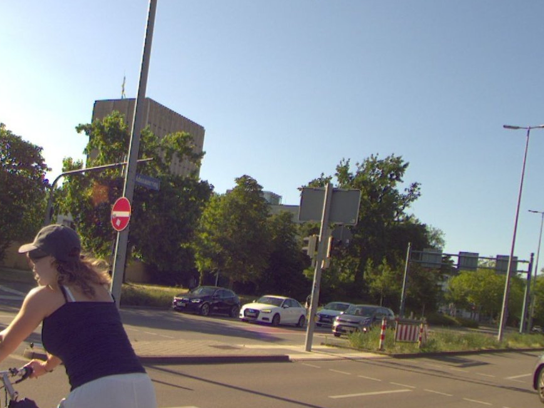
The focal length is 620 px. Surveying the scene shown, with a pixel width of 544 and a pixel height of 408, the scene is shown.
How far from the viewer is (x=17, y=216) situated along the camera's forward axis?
88.9 feet

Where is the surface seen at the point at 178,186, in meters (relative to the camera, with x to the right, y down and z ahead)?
(-6.98, -1.28, 45.59)

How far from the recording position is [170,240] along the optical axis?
39.9 m

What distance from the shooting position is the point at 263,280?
233 ft

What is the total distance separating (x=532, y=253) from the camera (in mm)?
62214

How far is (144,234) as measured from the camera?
127ft

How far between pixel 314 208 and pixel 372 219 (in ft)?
191

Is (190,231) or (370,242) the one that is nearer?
(190,231)

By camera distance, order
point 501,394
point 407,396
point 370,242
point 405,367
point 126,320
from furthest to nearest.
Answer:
point 370,242, point 405,367, point 501,394, point 407,396, point 126,320

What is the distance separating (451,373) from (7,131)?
72.1ft

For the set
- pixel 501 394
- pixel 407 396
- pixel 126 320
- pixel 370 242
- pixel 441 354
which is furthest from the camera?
pixel 370 242

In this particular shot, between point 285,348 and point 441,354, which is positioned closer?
point 285,348

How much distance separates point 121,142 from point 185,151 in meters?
5.93

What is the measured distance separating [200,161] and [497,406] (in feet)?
119

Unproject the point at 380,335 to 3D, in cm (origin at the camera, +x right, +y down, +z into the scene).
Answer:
(368, 444, 2226)

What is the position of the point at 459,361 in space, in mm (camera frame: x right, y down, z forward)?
(6126, 5103, 21722)

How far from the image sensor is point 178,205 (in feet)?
132

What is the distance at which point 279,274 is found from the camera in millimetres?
70515

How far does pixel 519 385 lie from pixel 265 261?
4393 cm

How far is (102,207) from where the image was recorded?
1660 inches

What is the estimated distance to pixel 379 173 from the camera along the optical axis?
264 feet

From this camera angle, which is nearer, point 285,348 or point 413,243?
point 285,348

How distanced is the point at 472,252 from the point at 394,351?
46.3m
